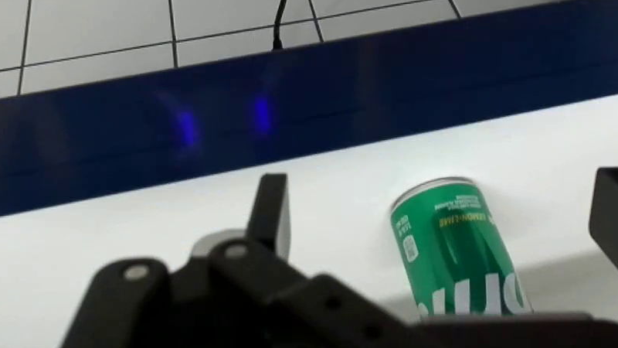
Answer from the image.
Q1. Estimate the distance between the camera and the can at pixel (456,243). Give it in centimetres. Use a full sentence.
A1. Looking through the camera, the can at pixel (456,243) is about 29.7 centimetres away.

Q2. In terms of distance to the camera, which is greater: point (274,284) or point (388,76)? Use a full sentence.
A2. Between point (274,284) and point (388,76), the more distant from the lens is point (388,76).

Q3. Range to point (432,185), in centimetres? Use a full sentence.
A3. The camera sees point (432,185) at a depth of 32.1 centimetres.

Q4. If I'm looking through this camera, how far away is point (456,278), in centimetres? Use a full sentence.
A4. The range from the camera to point (456,278) is 28.9 centimetres.

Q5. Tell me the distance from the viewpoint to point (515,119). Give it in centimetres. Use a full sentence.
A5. From the lens, point (515,119) is about 28.7 centimetres away.

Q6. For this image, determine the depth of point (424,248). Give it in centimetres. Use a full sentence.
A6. In this image, the depth of point (424,248) is roughly 30.5 centimetres.

